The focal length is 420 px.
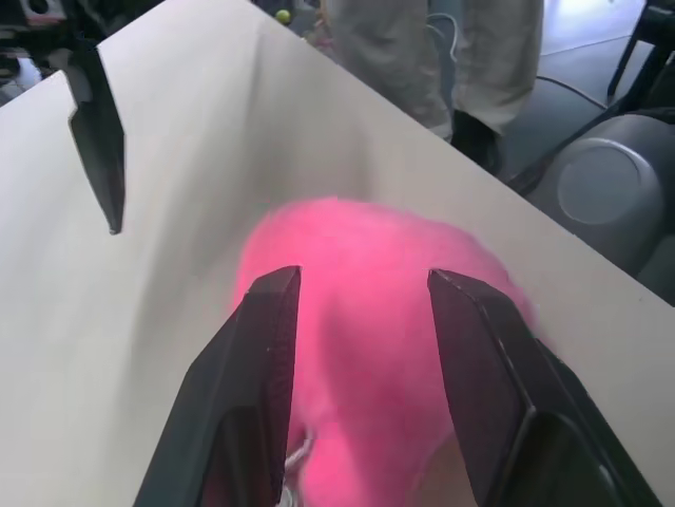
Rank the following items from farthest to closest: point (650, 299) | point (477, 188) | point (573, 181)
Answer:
point (573, 181)
point (477, 188)
point (650, 299)

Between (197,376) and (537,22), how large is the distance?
3.558ft

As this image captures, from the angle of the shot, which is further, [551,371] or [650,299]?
[650,299]

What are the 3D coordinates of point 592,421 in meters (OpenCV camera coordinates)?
(0.037, 0.024, 0.060)

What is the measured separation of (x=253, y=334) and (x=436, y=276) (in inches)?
1.77

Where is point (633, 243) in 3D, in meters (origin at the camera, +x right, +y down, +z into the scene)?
(0.223, -0.009, 0.310)

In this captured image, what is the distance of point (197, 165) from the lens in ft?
1.063

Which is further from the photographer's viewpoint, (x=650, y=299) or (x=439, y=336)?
(x=650, y=299)

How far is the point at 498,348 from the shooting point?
0.219ft

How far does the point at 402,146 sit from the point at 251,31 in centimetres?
25.9

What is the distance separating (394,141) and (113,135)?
6.46 inches

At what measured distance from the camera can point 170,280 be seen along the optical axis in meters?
0.261

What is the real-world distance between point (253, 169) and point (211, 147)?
0.059 metres

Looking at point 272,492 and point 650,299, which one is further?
point 650,299

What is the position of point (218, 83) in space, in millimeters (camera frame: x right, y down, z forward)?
(-112, -161, 389)

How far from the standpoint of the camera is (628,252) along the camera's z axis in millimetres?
316

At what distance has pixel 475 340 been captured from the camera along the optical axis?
7.4cm

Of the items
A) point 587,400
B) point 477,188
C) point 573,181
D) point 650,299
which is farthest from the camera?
point 573,181

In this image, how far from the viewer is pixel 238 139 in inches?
12.87

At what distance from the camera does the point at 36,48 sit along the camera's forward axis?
0.160 metres

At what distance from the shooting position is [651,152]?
284 millimetres

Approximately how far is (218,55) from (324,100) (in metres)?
0.171

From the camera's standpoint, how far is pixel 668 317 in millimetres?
158
